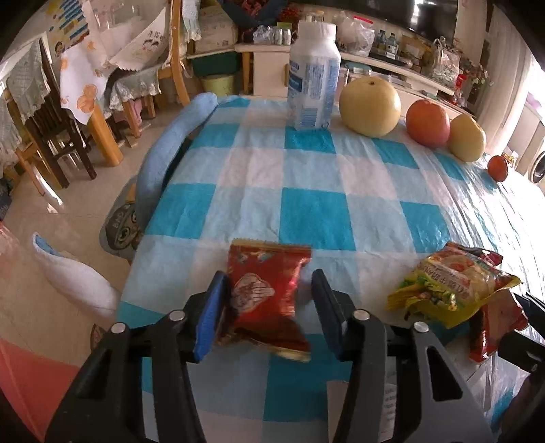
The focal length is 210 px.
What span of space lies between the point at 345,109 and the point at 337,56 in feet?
0.234

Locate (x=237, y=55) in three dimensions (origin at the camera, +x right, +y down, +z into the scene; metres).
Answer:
(-0.181, -0.953, 0.902)

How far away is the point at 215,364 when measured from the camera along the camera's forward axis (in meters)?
0.096

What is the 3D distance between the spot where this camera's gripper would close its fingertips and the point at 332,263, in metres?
0.043

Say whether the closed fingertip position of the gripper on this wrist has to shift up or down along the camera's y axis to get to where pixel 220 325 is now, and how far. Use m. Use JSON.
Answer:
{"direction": "down", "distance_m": 0.019}

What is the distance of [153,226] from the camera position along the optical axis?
151 mm

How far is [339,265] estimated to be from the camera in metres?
0.132

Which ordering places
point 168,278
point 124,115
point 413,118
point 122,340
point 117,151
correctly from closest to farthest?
point 122,340 < point 168,278 < point 413,118 < point 117,151 < point 124,115

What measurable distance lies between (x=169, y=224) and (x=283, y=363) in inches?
5.03

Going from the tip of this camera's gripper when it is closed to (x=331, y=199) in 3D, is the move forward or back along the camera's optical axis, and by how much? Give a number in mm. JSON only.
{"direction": "forward", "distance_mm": 36}

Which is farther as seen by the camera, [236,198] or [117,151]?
[117,151]

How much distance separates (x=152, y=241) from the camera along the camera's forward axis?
0.143 m

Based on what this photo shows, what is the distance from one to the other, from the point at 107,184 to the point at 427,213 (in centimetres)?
124.6

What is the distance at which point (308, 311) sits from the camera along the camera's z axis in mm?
115

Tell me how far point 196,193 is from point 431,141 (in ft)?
1.028

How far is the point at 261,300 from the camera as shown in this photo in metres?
0.097

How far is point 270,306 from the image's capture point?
95mm

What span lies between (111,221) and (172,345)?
477mm

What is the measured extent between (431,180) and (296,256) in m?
0.201

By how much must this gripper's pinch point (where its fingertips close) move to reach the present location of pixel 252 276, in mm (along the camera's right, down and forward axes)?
(-9, -6, -23)

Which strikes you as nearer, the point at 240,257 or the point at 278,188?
the point at 240,257

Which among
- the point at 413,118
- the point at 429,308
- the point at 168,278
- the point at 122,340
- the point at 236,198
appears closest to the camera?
the point at 122,340

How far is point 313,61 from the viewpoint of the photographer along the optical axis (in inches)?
6.23

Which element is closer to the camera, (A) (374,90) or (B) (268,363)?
(B) (268,363)

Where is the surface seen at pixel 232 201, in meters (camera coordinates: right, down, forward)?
(-0.030, -0.017, 0.165)

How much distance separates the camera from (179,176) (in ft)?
0.604

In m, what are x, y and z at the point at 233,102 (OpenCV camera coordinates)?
(-0.056, -0.189, 0.286)
